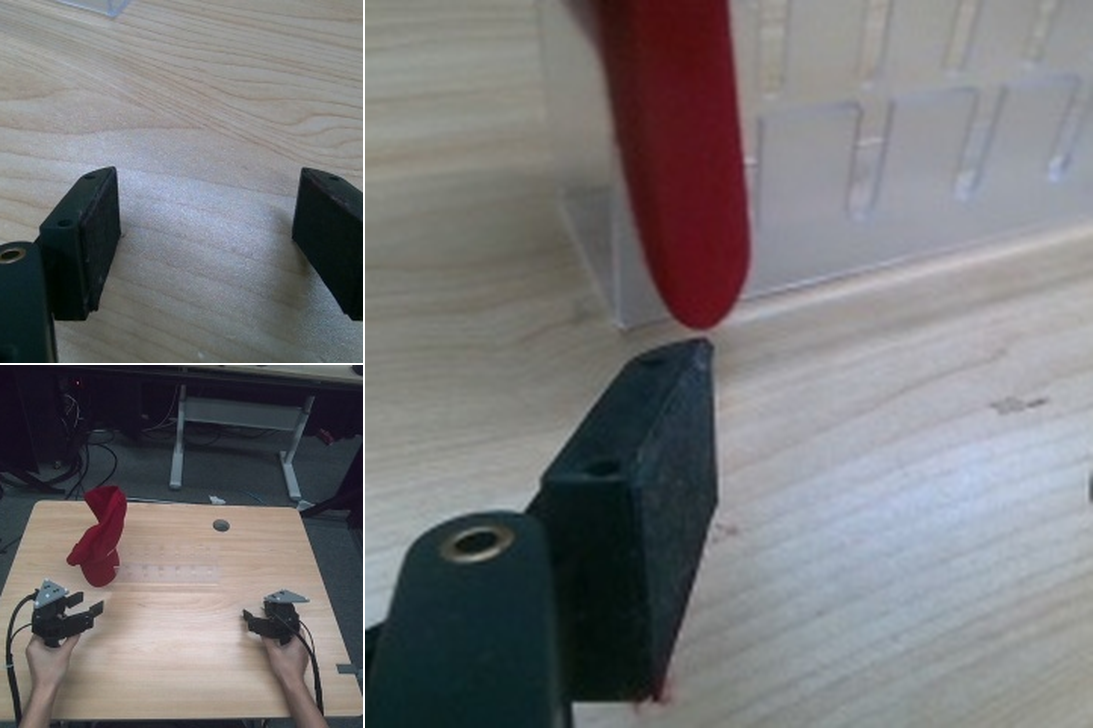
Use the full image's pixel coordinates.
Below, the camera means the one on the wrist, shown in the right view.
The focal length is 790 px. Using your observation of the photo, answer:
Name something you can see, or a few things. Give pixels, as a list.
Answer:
- clear rack [1007,155]

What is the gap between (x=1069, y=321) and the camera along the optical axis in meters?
0.250

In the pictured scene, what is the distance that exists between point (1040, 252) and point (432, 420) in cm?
20.3

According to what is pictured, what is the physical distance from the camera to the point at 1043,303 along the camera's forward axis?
25.4cm

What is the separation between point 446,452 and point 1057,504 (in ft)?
0.521

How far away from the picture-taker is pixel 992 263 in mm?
265

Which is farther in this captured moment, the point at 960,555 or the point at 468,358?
the point at 468,358

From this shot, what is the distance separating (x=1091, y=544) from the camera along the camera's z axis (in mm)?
197

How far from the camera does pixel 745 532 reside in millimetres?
194

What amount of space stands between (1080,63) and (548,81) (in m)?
0.218

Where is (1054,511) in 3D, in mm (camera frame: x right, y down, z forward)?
(88, 40, 203)

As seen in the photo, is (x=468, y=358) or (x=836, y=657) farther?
(x=468, y=358)

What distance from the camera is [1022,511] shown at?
0.202 meters

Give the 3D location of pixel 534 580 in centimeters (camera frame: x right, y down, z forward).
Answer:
(-1.5, 1.7, 6.4)

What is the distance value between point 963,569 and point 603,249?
13.8 centimetres

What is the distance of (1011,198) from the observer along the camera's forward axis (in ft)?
0.832

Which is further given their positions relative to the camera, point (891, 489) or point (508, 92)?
point (508, 92)

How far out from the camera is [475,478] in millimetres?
199
